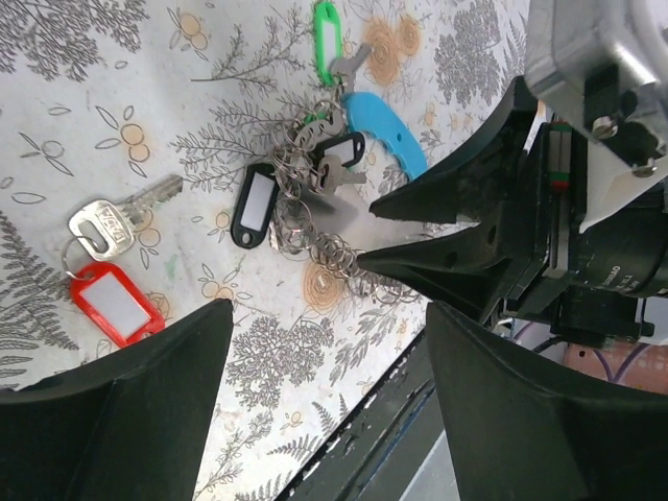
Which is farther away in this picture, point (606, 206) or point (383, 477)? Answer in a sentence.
Point (383, 477) is more distant.
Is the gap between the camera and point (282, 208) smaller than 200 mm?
No
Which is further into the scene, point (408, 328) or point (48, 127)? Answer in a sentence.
It would be point (408, 328).
